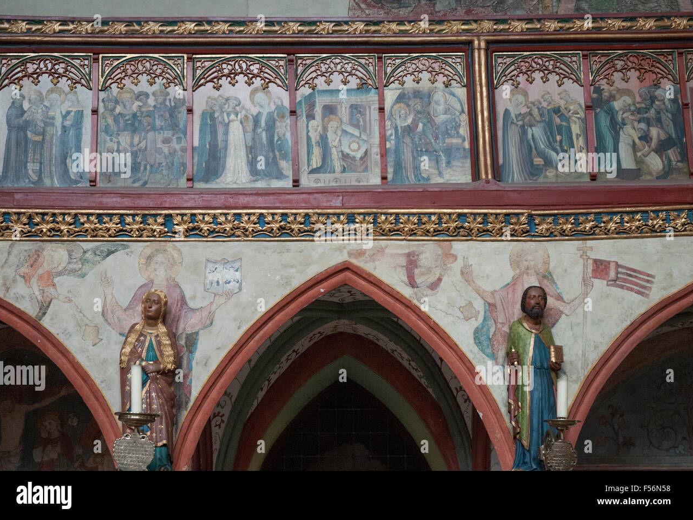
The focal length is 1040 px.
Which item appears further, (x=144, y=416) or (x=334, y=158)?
(x=334, y=158)

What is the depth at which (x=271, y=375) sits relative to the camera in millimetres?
12802

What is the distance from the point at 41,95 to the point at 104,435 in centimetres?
370

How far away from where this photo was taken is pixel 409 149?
11.0m

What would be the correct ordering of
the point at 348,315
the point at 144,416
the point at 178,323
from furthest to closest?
the point at 348,315 > the point at 178,323 > the point at 144,416

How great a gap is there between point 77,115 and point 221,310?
2.68 meters

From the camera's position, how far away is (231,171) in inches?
429

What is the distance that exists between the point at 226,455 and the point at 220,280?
323 centimetres

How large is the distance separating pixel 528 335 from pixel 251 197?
10.1ft

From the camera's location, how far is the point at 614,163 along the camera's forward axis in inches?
432

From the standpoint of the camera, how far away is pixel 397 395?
517 inches

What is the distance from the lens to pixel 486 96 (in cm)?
1097

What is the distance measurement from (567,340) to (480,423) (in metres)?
2.62

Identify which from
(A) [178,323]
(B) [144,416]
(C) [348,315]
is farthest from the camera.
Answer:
(C) [348,315]

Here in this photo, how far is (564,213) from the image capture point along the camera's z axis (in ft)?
34.7

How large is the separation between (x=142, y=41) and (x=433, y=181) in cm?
340

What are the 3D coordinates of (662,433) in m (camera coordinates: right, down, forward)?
(3.89, 2.13, 12.78)

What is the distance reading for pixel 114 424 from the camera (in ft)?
32.6

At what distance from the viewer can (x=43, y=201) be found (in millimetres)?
10437

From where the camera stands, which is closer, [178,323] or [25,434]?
[178,323]

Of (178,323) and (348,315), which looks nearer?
(178,323)

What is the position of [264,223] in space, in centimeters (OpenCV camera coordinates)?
(-84, -37, 1054)

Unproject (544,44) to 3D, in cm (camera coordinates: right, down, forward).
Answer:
(212, -231, 1112)
